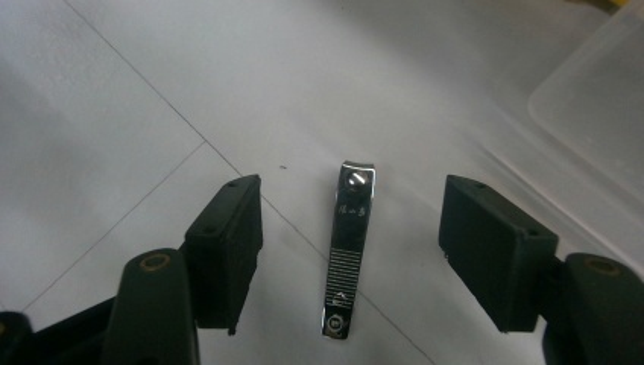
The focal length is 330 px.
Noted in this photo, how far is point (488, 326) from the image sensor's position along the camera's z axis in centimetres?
10.8

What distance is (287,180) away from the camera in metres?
0.124

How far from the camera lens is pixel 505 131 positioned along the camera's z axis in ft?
0.407

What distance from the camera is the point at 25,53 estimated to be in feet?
0.468

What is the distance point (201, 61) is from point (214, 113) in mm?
25

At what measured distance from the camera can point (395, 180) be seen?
122mm

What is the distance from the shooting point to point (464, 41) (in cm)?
13.5

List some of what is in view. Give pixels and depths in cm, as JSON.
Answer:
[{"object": "white worktop", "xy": [114, 137], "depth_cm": 13.1}, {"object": "nail clipper", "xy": [347, 247], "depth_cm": 10.8}]

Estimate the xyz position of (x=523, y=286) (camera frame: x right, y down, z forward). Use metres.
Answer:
(0.041, 0.021, 0.067)

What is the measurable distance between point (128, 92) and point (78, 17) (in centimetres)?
4.7

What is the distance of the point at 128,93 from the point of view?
136mm

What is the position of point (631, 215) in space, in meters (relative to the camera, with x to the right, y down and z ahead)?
(0.108, 0.011, 0.114)

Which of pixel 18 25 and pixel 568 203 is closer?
pixel 568 203

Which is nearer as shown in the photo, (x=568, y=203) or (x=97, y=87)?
(x=568, y=203)

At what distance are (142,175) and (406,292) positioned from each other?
0.107 m

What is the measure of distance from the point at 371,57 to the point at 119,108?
106mm

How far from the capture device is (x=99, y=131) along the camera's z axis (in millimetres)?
132

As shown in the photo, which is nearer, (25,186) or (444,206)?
(444,206)
